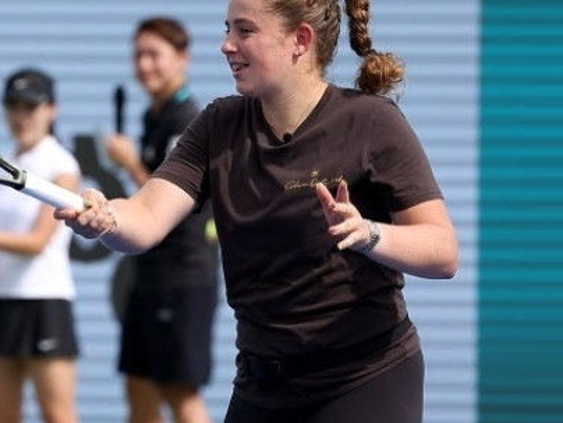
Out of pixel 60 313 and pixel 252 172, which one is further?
pixel 60 313

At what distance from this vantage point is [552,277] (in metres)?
16.3

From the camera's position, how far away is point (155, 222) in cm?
783

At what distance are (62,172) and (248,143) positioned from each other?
5.64 m

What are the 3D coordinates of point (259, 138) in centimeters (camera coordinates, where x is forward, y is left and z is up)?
(777, 4, 14)

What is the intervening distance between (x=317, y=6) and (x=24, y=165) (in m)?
5.66

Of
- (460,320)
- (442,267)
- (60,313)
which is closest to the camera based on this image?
(442,267)

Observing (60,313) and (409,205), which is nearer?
(409,205)

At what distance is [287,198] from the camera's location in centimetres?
760

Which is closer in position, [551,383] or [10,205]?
[10,205]

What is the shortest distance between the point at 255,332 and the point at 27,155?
5.89 m

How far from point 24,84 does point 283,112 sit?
603 centimetres

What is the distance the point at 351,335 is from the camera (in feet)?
25.1

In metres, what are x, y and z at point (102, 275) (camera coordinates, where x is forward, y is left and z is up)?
(16.30, 0.71, -0.25)

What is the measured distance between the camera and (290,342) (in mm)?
7625

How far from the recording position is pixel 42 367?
1347cm

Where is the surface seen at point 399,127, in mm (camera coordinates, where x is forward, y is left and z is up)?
(7696, -221, 157)

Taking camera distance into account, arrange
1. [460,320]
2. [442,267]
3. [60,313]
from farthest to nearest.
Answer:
[460,320] > [60,313] > [442,267]

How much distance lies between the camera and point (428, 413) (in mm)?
16270

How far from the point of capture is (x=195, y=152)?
7960 mm

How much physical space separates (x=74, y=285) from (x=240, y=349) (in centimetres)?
845

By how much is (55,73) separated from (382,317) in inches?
347

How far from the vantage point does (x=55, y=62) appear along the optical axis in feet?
54.0
